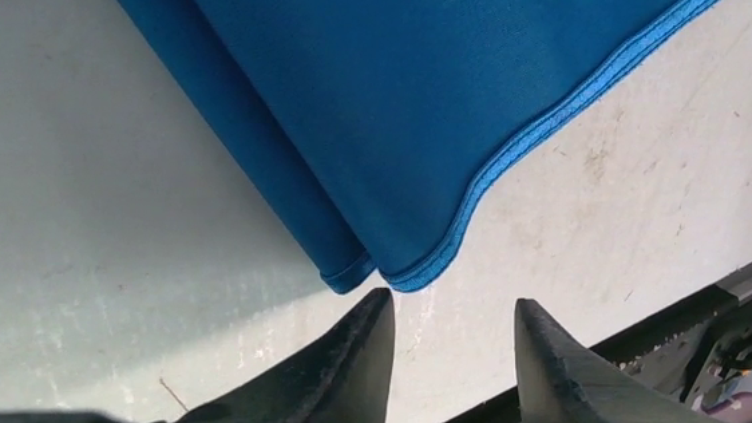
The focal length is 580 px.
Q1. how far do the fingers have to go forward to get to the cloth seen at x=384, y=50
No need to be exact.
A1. 29 millimeters

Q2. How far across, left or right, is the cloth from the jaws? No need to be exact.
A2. Left by 14 millimeters

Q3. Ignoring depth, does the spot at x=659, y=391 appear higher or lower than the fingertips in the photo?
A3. Lower

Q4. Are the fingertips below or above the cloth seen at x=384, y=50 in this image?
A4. Below

